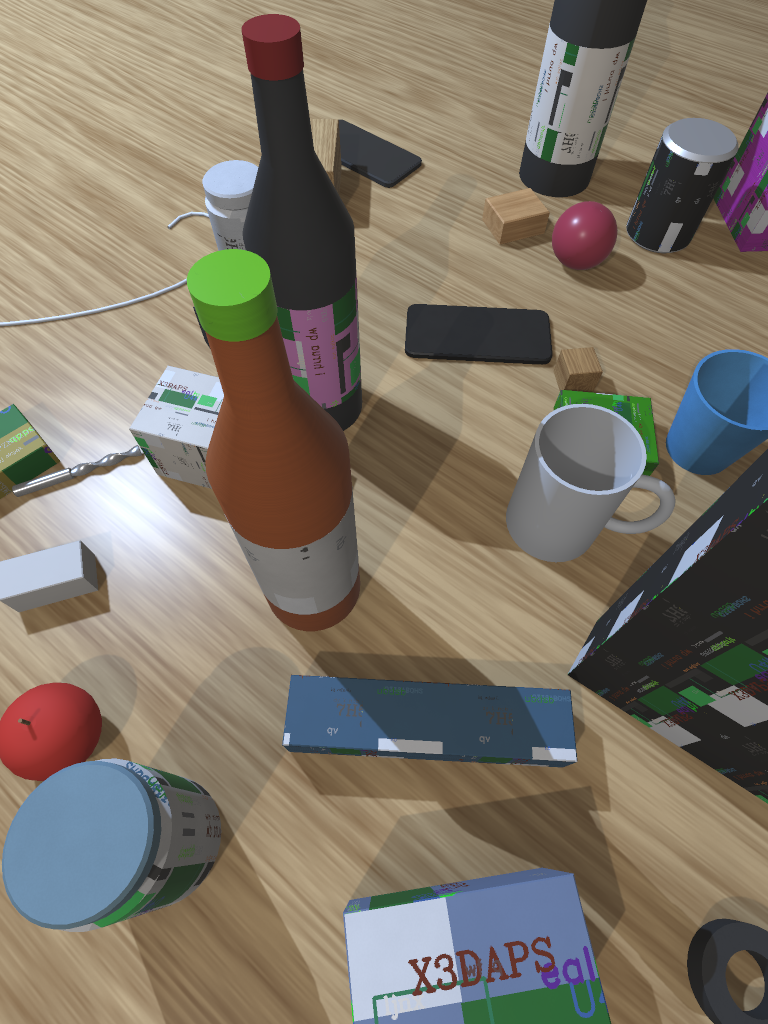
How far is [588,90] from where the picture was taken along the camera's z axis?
618 millimetres

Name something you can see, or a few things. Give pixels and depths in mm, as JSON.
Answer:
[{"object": "mug", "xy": [584, 462], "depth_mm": 481}, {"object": "box", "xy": [430, 721], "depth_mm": 393}]

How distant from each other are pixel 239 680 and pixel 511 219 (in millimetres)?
555

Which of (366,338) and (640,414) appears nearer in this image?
(640,414)

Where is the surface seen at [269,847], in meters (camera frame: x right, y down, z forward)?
(-0.075, 0.221, 0.391)

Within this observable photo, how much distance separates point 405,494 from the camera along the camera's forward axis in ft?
1.706

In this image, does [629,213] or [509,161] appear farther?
[509,161]

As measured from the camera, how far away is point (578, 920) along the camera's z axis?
0.311 meters

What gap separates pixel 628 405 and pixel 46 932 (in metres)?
0.581

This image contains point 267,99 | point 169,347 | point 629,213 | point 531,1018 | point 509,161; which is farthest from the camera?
point 509,161

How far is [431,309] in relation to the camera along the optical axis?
618 mm

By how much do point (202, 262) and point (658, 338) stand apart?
0.531 m

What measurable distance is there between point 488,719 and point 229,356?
0.287 metres

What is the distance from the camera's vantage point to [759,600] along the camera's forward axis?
0.840 ft

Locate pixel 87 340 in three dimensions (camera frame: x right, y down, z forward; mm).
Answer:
(-303, -175, 607)

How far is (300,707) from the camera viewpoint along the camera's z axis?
0.397 meters

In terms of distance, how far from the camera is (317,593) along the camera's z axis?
15.55 inches

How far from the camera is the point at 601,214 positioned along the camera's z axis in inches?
23.77
